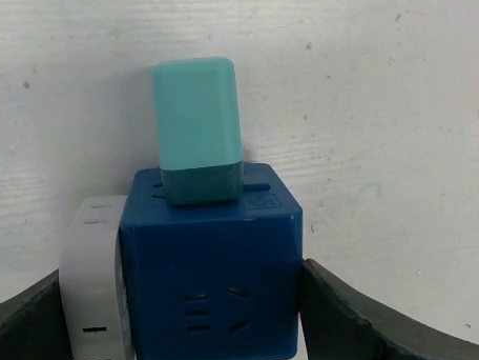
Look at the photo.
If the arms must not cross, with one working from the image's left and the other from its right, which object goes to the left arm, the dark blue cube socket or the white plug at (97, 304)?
the white plug
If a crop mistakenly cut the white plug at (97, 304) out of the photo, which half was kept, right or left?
right
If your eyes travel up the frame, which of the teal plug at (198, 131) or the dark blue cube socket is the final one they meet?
the teal plug
